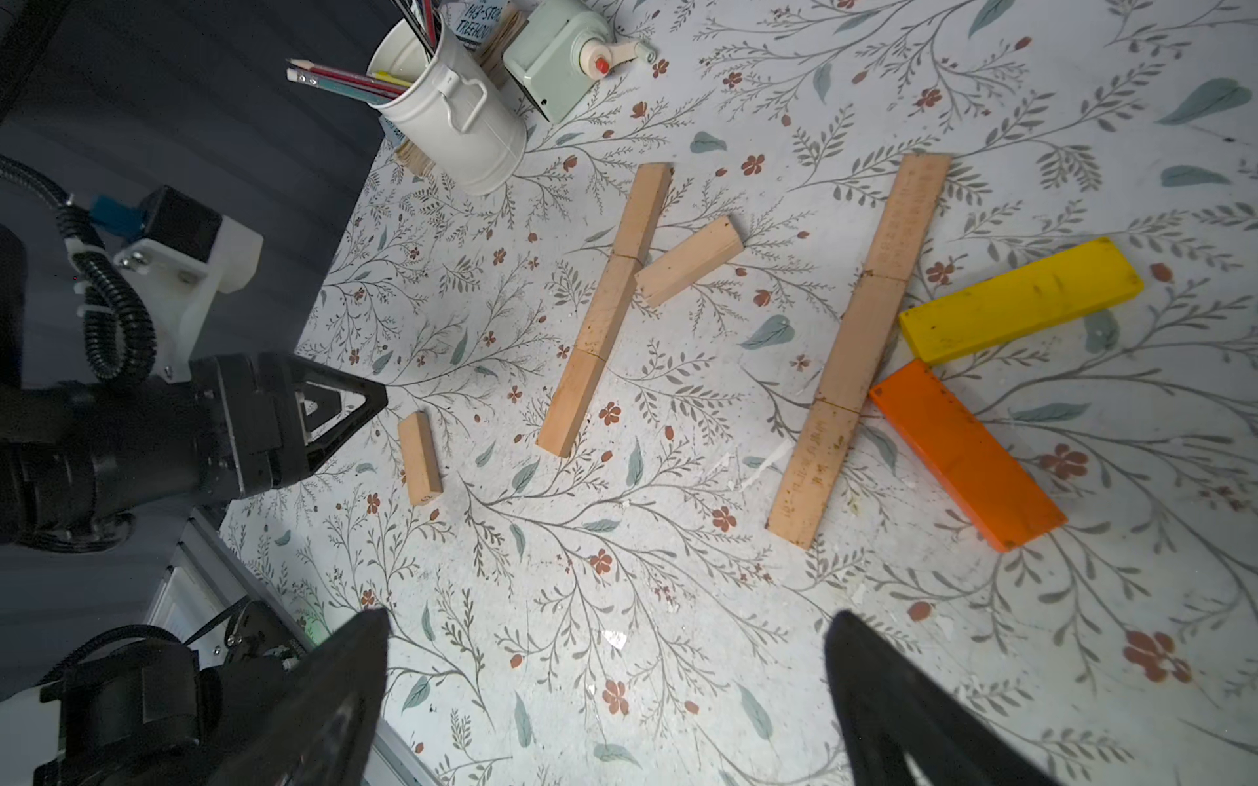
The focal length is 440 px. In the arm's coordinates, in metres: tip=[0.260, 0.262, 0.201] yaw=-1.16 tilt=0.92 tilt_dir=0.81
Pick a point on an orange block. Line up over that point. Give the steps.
Orange block: pixel (968, 456)
Where the gripper would land: (759, 591)
Gap right in the image ~ 0.108 m
Gap up in the image ~ 0.061 m
Image right, in the arm's axes = (cos(yaw), sin(yaw)) = (cos(-1.16), sin(-1.16)) = (0.399, -0.917)
Image up, in the arm's axes = (-sin(yaw), cos(yaw)) = (0.917, 0.399)
Move = gap right * image right + gap up * image up = 0.108 * (0.399, -0.917) + 0.061 * (0.917, 0.399) = (0.099, -0.075) m
Goal = tip + move = (0.260, 0.262) + (0.099, -0.075) = (0.359, 0.187) m
Distance to move = sqrt(0.099**2 + (-0.075)**2) = 0.124 m
Already lined up (within 0.02 m)? 0.124 >= 0.02, so no
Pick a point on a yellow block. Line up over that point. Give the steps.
Yellow block: pixel (1020, 299)
Where the gripper would land: (759, 591)
Gap right in the image ~ 0.144 m
Gap up in the image ~ 0.131 m
Image right, in the arm's axes = (cos(yaw), sin(yaw)) = (cos(-1.16), sin(-1.16)) = (0.399, -0.917)
Image up, in the arm's axes = (-sin(yaw), cos(yaw)) = (0.917, 0.399)
Move = gap right * image right + gap up * image up = 0.144 * (0.399, -0.917) + 0.131 * (0.917, 0.399) = (0.178, -0.080) m
Goal = tip + move = (0.260, 0.262) + (0.178, -0.080) = (0.438, 0.182) m
Distance to move = sqrt(0.178**2 + (-0.080)**2) = 0.195 m
Already lined up (within 0.02 m)? 0.195 >= 0.02, so no
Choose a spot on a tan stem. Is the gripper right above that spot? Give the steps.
Tan stem: pixel (597, 319)
Where the gripper would land: (759, 591)
Gap right in the image ~ -0.098 m
Gap up in the image ~ 0.177 m
Image right, in the arm's axes = (cos(yaw), sin(yaw)) = (cos(-1.16), sin(-1.16)) = (0.399, -0.917)
Image up, in the arm's axes = (-sin(yaw), cos(yaw)) = (0.917, 0.399)
Move = gap right * image right + gap up * image up = -0.098 * (0.399, -0.917) + 0.177 * (0.917, 0.399) = (0.123, 0.160) m
Goal = tip + move = (0.260, 0.262) + (0.123, 0.160) = (0.383, 0.422) m
Distance to move = sqrt(0.123**2 + 0.160**2) = 0.202 m
Lined up (within 0.02 m)? 0.202 >= 0.02, so no
